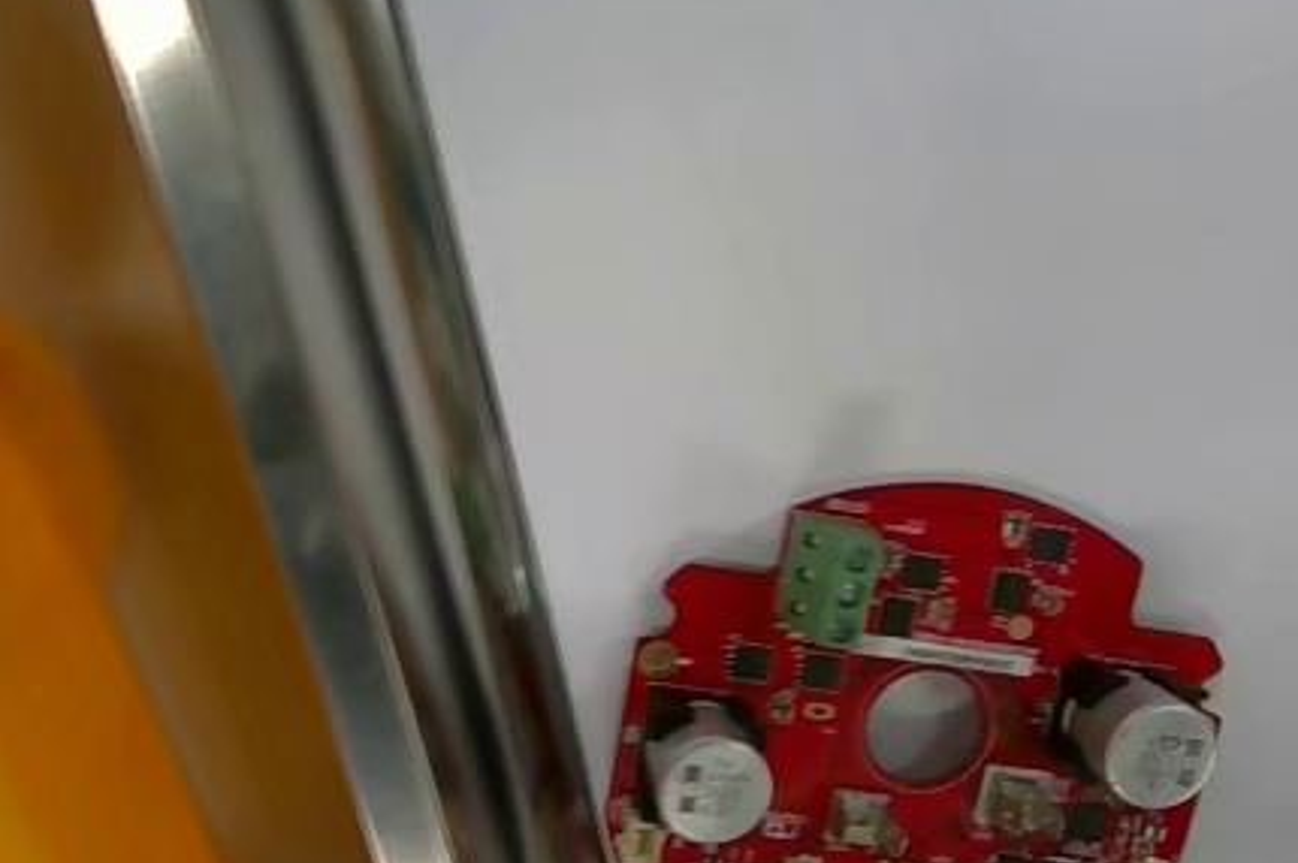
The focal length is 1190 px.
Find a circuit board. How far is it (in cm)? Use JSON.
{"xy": [913, 758], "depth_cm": 18.1}
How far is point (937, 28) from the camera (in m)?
0.150
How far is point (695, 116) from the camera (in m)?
0.154
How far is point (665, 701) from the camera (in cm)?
17.5
